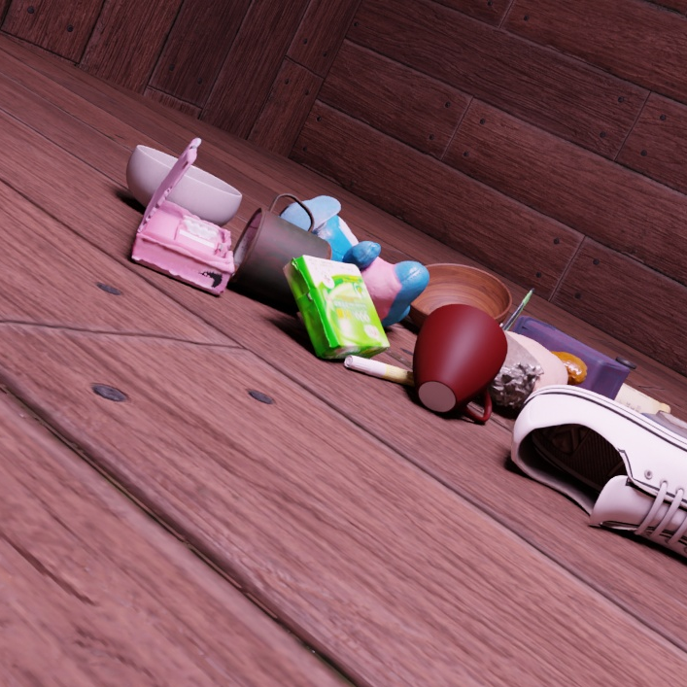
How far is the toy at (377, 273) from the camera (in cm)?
104.8
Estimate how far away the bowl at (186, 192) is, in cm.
106.4
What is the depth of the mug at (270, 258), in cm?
90.8
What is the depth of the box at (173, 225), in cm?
89.7
